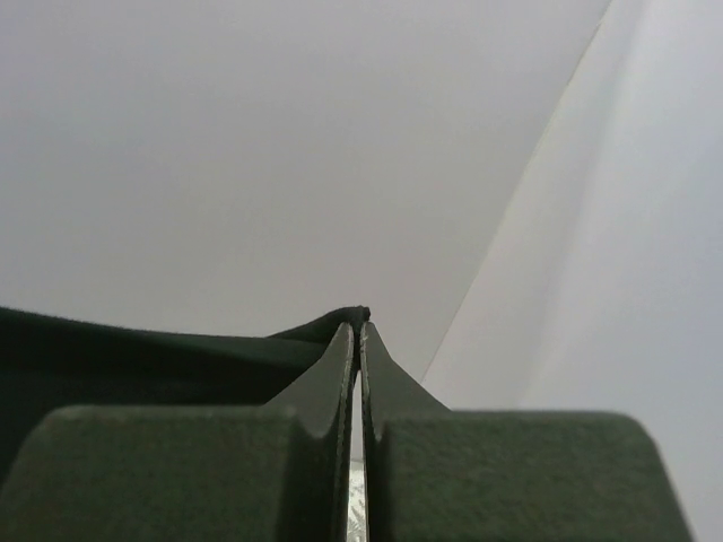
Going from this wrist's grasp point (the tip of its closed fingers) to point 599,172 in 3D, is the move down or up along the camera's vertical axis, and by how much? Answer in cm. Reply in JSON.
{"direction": "up", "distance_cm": 13.0}

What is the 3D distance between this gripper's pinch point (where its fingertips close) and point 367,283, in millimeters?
534

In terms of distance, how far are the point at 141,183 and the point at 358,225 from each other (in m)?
0.300

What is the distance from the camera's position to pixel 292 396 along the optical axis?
86mm

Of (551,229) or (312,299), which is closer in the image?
(551,229)

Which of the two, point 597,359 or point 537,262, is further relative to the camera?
point 537,262

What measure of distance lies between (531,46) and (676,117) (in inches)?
8.41

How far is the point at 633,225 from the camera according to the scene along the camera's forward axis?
40.8cm

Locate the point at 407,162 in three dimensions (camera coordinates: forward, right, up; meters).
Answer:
(0.596, 0.061, 0.153)

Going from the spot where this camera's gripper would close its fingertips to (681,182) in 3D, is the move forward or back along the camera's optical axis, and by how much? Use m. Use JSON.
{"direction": "forward", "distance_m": 0.220}

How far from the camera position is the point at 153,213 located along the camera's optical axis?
615mm

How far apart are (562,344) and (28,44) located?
27.14 inches

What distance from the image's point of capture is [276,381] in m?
0.153

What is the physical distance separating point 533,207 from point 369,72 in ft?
0.881

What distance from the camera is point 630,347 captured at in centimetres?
37.8

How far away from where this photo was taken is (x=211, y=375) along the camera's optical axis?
0.154 m

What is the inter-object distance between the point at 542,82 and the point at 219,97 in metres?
0.406

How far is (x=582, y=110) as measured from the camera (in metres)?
0.521

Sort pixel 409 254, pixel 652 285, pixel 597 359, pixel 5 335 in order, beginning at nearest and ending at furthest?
pixel 5 335
pixel 652 285
pixel 597 359
pixel 409 254

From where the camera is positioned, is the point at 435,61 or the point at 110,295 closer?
the point at 435,61

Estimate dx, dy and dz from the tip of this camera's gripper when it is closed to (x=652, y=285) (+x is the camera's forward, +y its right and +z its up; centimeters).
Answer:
(22.4, 24.8, 1.1)

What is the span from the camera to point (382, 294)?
69.2cm

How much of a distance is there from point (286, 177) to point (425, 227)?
0.208 m

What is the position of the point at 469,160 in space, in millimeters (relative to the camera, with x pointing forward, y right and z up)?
(598, 145, 156)

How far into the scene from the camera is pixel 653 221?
1.269 feet

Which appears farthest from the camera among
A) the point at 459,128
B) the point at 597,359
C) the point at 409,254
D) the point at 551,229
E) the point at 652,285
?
the point at 409,254

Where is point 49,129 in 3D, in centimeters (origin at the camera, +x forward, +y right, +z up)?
(55.7, -39.7, 18.6)
